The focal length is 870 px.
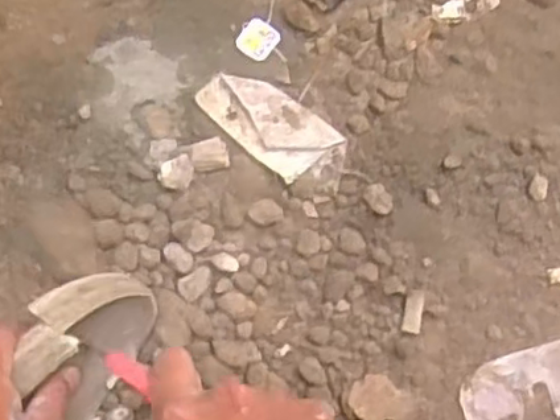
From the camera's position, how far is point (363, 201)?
0.555 meters

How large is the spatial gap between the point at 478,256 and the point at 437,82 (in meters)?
0.120

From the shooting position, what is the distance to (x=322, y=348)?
0.538 meters

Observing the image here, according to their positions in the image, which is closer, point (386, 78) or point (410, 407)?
point (410, 407)

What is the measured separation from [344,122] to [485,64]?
4.19 inches

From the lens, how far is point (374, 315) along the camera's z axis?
1.780 ft

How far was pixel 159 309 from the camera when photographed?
1.739ft

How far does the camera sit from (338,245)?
55.2 cm

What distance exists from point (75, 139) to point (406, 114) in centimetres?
21.5

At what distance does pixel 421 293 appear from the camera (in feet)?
1.794

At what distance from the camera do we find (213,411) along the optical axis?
406 millimetres

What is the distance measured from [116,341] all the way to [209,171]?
0.123 meters

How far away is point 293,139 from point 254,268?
8.6cm

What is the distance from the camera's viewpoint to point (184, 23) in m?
0.579

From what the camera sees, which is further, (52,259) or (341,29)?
(341,29)

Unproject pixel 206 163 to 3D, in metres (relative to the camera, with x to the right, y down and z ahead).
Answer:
(-0.047, -0.030, 0.553)

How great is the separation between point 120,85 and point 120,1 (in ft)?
0.212

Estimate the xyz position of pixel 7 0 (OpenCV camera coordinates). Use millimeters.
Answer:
(-175, -134, 557)

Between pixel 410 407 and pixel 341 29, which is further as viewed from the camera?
pixel 341 29

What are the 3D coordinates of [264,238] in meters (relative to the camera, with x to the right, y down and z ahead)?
(-0.010, 0.018, 0.550)

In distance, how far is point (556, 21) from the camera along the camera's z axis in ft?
1.967
